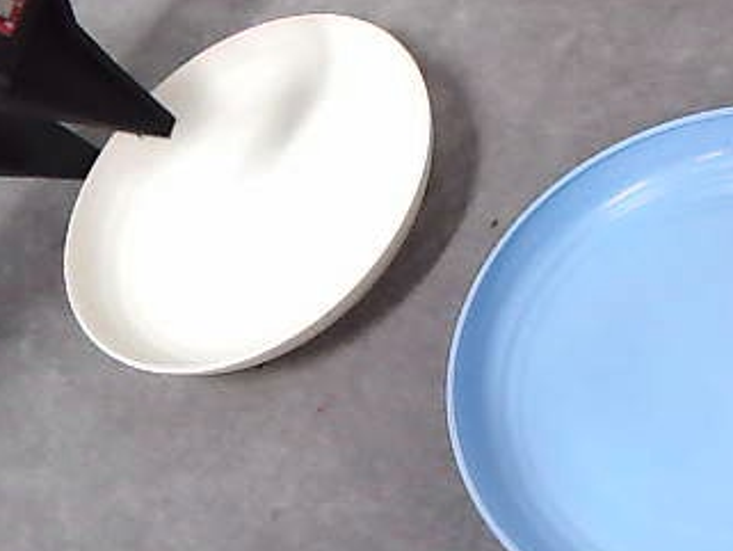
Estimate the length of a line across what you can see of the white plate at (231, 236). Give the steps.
Actual size ~ 19.5 cm
Edges: (102, 349), (404, 46)
Size in the image = sqrt((404 - 102)**2 + (349 - 46)**2) = 428 px
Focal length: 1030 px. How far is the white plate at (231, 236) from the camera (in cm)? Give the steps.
Distance from the camera = focal length * actual size / size in the image = 1030 * 19.5 / 428 = 46.9 cm
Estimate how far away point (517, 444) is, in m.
0.377
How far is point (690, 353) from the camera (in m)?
0.370
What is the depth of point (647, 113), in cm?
43.4
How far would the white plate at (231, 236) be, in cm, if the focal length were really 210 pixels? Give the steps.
Distance from the camera = focal length * actual size / size in the image = 210 * 19.5 / 428 = 9.6 cm
